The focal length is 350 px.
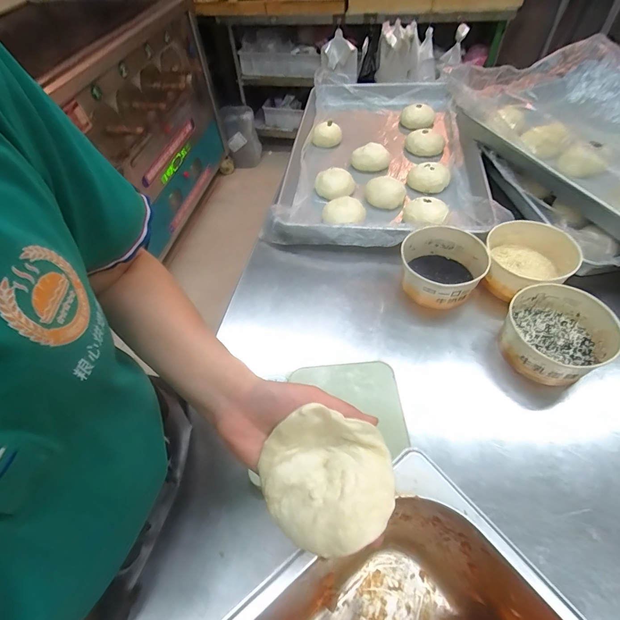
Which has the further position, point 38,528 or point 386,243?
point 386,243

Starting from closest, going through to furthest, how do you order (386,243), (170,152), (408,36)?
1. (386,243)
2. (170,152)
3. (408,36)

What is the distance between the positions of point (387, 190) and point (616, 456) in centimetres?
56.2

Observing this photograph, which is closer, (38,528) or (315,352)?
(38,528)

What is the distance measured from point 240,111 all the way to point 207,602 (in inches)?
111.83

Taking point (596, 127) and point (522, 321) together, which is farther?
point (596, 127)

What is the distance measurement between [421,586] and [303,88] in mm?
2761

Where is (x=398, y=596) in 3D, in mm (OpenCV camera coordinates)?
(89, 289, 355)

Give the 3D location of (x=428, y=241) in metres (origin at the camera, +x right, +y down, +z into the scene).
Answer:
(0.205, -0.119, 0.610)

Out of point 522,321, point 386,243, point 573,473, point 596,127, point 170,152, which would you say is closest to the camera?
point 573,473

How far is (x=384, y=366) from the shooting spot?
1.550 ft

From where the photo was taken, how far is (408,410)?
0.482 metres

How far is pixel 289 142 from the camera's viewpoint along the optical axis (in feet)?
8.775

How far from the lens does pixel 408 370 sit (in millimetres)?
506

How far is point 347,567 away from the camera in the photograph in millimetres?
360

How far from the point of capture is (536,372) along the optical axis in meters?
0.471

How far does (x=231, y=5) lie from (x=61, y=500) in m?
2.683

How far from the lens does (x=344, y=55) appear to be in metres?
2.099

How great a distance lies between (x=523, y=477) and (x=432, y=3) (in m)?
2.718

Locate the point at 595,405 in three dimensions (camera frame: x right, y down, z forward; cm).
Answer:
(37.7, 12.6, 46.5)

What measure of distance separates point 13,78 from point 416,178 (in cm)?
69.1

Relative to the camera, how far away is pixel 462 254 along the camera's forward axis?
601 mm

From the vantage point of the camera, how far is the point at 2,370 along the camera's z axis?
0.557 feet
